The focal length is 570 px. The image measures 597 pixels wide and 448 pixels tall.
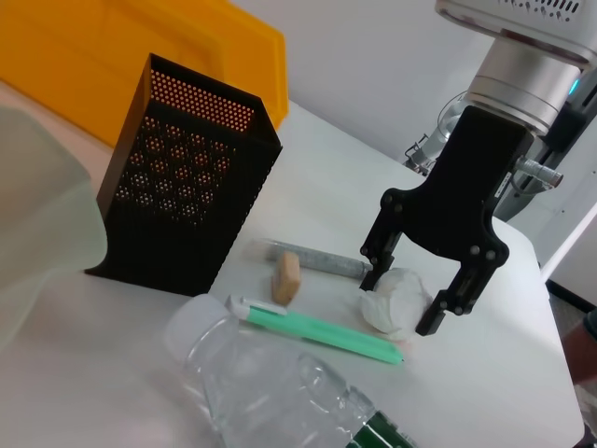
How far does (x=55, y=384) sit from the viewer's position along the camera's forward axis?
25.1 cm

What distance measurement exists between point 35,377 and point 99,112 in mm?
243

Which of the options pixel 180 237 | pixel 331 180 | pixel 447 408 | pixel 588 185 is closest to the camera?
pixel 180 237

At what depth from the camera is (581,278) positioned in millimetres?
2808

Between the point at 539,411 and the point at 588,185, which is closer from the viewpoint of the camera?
the point at 539,411

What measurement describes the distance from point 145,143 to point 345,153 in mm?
443

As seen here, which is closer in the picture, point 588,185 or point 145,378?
point 145,378

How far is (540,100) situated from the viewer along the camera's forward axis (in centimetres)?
33.5

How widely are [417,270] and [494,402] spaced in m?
0.148

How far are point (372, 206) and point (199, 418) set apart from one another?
0.367 metres

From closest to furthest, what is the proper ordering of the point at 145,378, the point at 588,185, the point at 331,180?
the point at 145,378 < the point at 331,180 < the point at 588,185

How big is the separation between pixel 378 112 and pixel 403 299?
0.479 meters

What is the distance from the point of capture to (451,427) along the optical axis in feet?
1.153

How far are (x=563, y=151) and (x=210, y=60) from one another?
5.892 feet

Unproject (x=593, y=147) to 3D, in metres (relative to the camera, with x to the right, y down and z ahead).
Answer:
(0.975, -0.257, 1.858)

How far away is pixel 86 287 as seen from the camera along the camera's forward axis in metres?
0.308

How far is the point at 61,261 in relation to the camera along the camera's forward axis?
0.241m

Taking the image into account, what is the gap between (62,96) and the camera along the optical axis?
1.439 ft

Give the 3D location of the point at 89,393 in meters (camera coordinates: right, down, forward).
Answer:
(-0.090, 0.074, 0.255)

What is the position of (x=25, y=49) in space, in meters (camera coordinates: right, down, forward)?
(-0.200, -0.132, 0.430)

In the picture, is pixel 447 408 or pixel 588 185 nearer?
pixel 447 408

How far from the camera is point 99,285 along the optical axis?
31.4cm

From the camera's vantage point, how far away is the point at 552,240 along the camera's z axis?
1.966 meters
